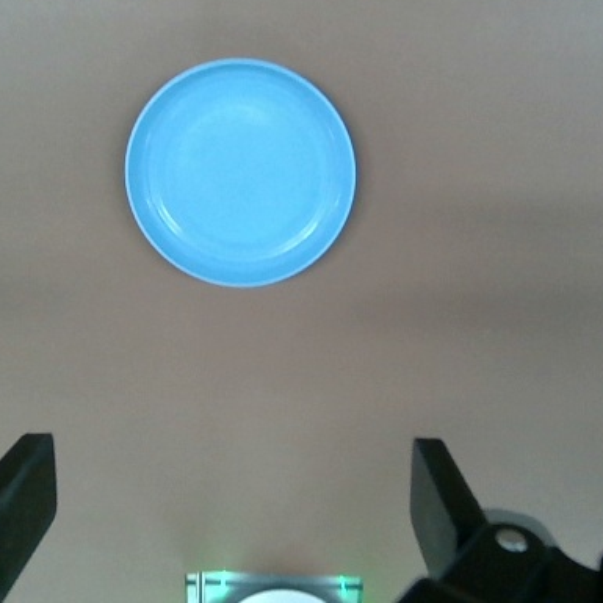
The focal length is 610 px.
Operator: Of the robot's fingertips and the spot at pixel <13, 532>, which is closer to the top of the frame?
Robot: The robot's fingertips are closer to the top edge than the spot at pixel <13, 532>.
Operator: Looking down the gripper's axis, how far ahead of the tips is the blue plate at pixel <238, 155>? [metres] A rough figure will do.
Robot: 0.38 metres along the approach axis.
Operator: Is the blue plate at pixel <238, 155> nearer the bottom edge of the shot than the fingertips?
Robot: No.
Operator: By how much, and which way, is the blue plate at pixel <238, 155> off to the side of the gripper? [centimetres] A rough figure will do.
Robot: Close to 2 centimetres to the left.
